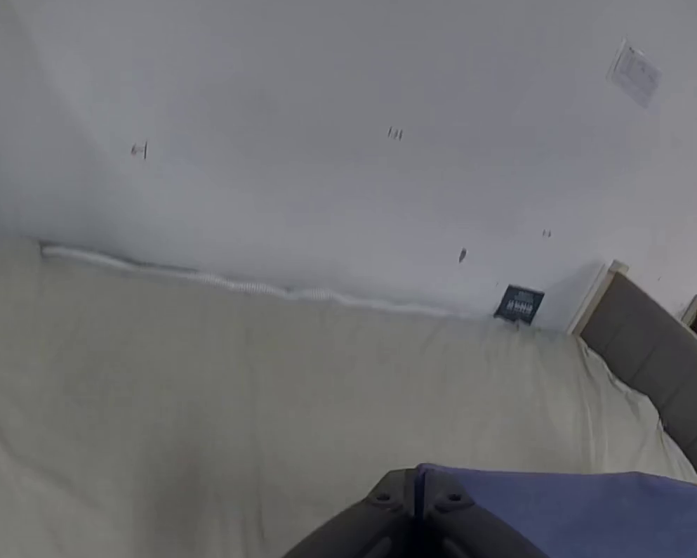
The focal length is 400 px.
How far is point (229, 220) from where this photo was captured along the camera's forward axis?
105.4 centimetres

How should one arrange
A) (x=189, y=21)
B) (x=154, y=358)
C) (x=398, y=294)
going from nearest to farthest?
(x=154, y=358)
(x=189, y=21)
(x=398, y=294)

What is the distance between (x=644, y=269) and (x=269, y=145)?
1.526 metres

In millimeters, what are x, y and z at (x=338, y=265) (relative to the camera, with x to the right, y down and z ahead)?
(-29, -40, 1164)

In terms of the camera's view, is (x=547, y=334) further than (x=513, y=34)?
Yes

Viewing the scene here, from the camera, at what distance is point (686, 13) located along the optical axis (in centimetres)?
83.1

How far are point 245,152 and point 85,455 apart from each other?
30.13 inches

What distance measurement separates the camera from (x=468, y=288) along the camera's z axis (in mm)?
1271

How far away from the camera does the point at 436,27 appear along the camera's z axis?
2.883ft

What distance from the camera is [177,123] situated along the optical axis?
918 mm

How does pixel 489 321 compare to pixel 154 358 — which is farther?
pixel 489 321

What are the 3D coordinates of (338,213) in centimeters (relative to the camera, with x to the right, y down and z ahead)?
(-2.9, -17.8, 109.2)

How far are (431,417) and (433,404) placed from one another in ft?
0.144

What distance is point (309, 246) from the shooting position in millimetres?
1122

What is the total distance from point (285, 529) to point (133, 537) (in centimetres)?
21.5

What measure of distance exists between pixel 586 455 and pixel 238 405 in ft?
2.531

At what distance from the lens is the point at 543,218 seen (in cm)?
118.7

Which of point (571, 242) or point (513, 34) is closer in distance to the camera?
point (513, 34)

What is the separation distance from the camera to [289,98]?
0.932 m

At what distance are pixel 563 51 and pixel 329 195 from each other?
0.799 metres

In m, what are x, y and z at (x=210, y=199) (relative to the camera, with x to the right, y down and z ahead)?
(-0.369, -0.210, 1.021)

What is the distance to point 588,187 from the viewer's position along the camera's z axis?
45.23 inches

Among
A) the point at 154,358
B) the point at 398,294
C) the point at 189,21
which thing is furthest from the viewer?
the point at 398,294
